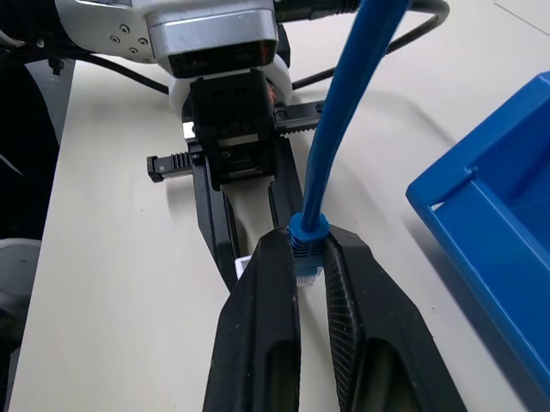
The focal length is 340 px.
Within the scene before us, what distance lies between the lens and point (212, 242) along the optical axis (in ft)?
0.48

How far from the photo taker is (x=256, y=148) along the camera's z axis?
0.16 meters

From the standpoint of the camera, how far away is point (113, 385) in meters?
0.14

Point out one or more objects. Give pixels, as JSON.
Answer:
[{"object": "cable", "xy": [343, 119]}]

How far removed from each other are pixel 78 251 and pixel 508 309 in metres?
0.20

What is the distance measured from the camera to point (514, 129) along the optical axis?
0.412 feet

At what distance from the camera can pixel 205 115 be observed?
0.15 meters

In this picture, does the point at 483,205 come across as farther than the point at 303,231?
Yes

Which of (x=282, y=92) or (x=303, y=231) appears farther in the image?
(x=282, y=92)

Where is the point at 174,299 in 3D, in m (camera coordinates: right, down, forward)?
(-0.045, 0.044, 0.160)

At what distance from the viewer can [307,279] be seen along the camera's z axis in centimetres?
10.8

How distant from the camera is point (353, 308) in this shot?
65mm

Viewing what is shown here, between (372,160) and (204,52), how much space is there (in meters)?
0.13

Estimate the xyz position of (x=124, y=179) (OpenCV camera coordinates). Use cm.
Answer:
(-9.0, -1.6, 20.9)

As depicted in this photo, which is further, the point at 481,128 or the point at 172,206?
the point at 172,206

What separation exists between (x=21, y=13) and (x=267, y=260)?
23.0 centimetres

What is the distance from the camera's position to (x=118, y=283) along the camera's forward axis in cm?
16.8
